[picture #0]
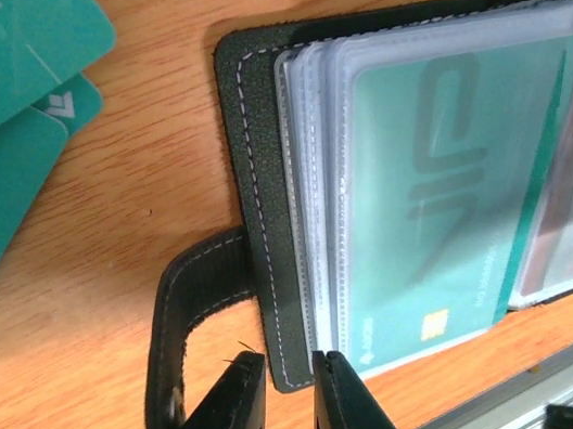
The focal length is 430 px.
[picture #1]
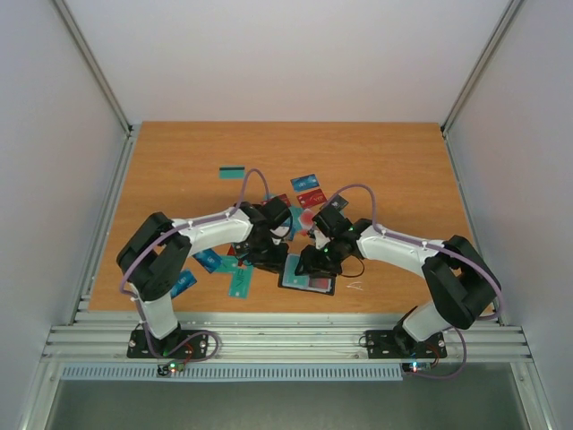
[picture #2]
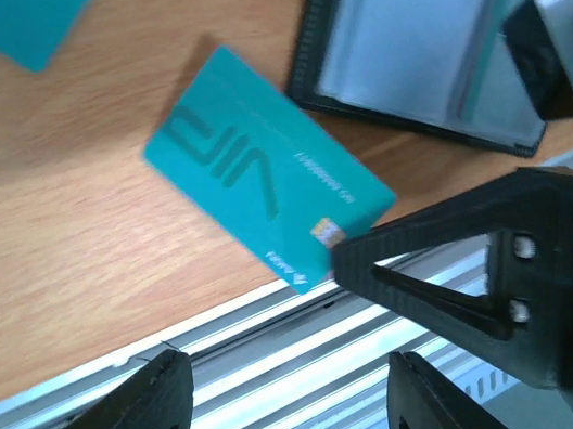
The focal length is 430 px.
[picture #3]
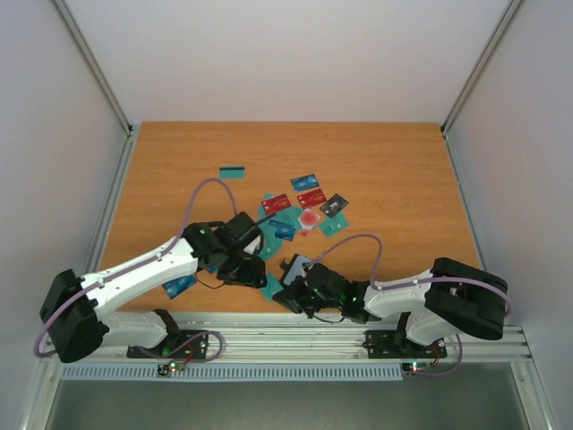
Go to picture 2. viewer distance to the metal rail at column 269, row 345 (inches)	8.9
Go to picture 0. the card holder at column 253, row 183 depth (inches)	3.5
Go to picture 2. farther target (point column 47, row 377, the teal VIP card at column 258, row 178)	point column 47, row 377
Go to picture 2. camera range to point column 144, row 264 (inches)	7.1
